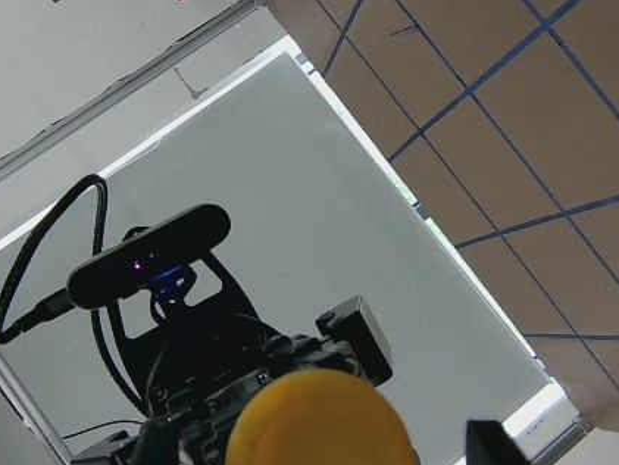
- The spot at pixel (218,150) and the spot at pixel (381,377): which one is nearer to the camera?
- The spot at pixel (381,377)
- How far into the scene is the spot at pixel (615,303), counting from the camera? (in metres)
- 1.12 m
- checking depth order, the spot at pixel (574,423) or the spot at pixel (474,174) nearer the camera?
- The spot at pixel (474,174)
- Work out how far the spot at pixel (450,350) is from the camera's viewpoint. (in metres)
- 2.70 m
- What's the depth of the spot at pixel (596,242) in this frame? (in metres)
- 1.05 m
- What's the as-the-crow-flies distance from the spot at pixel (218,150) to the spot at pixel (450,350)? (in metres)
- 1.19 m
- From the spot at pixel (615,303), how far is the spot at pixel (381,377)? (in metres)
- 0.97 m
